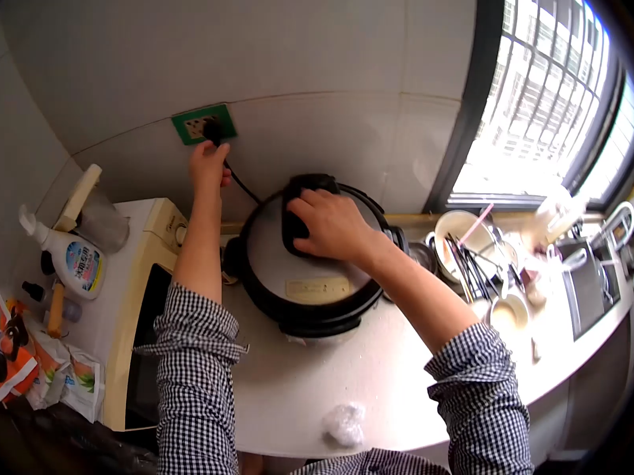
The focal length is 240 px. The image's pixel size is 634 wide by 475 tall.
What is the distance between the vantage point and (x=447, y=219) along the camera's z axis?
1.943 ft

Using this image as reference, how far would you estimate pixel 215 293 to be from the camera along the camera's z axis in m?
0.275

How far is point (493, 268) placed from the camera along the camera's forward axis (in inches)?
19.77

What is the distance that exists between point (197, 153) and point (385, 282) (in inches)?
13.85

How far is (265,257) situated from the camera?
1.197 feet

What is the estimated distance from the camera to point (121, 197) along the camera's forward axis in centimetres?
56.1

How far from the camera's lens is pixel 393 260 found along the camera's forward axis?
0.281 meters

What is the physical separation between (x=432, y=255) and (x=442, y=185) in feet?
0.567

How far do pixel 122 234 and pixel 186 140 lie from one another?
216mm

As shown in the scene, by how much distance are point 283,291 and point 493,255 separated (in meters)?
0.559

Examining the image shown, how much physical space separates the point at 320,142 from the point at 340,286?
342 mm

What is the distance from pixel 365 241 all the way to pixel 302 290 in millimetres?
113

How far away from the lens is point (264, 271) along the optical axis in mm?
356

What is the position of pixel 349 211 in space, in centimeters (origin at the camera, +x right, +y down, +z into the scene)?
(4.4, -3.4, 32.0)

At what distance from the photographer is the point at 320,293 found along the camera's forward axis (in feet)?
1.096

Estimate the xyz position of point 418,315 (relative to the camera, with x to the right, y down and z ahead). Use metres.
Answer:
(0.113, 0.086, 0.244)

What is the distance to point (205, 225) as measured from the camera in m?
0.288

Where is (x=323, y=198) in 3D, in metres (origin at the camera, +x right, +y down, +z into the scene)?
(0.009, -0.053, 0.327)
